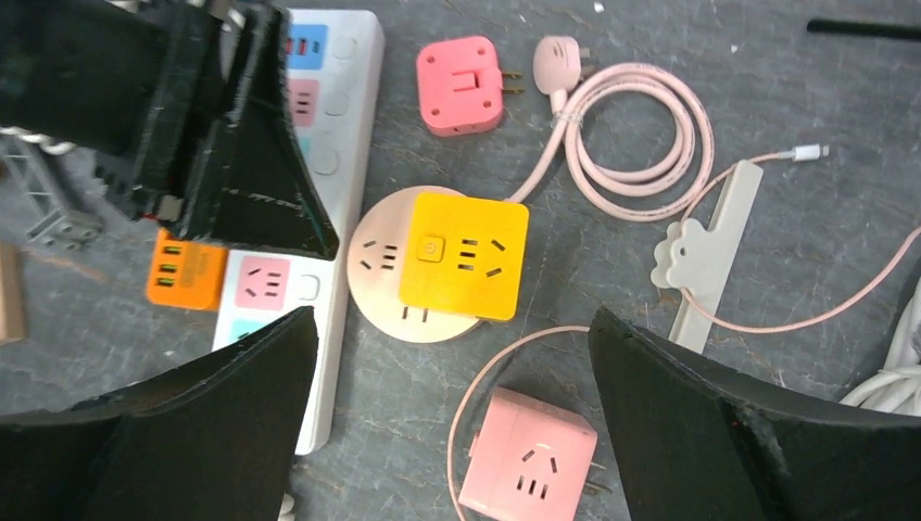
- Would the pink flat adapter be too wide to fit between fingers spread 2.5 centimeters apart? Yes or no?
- Yes.
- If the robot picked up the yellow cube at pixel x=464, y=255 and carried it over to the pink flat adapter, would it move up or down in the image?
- Up.
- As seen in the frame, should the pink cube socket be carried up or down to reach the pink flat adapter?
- Up.
